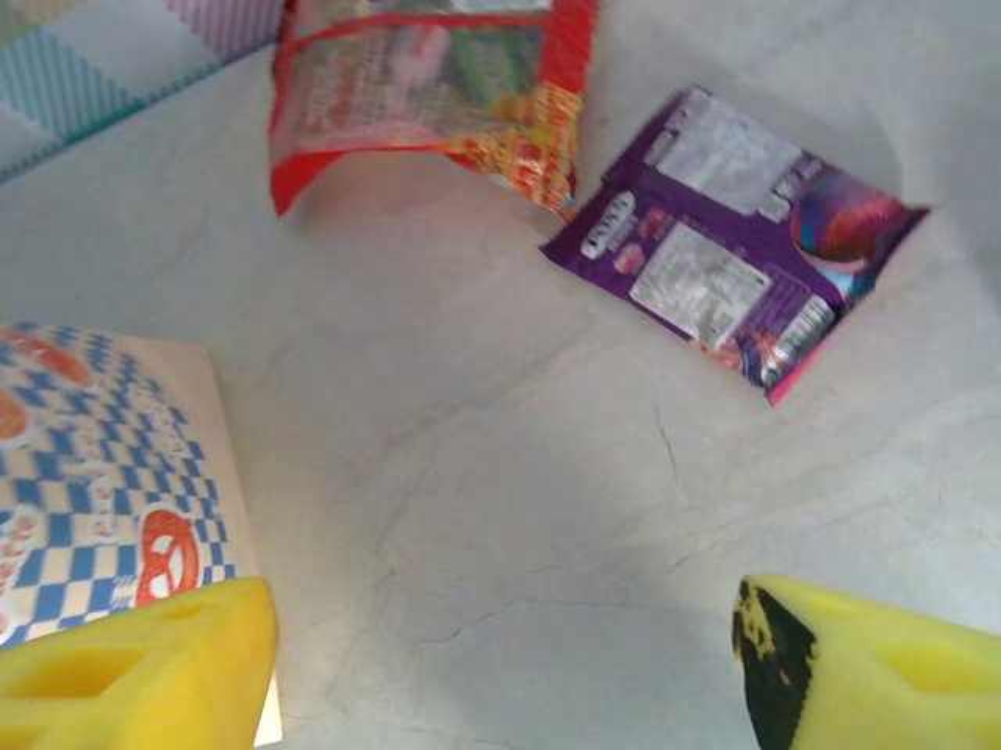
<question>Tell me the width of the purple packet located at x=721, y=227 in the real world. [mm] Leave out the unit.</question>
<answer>158</answer>
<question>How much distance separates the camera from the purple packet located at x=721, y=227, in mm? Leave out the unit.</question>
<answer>334</answer>
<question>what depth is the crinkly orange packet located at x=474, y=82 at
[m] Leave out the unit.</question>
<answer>0.359</answer>
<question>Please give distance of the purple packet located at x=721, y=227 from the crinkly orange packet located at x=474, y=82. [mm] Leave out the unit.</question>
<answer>165</answer>
